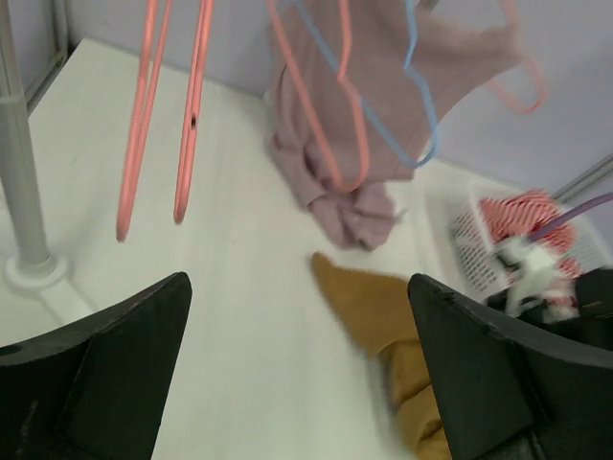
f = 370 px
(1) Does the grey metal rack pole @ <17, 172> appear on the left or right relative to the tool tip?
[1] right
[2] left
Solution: [2] left
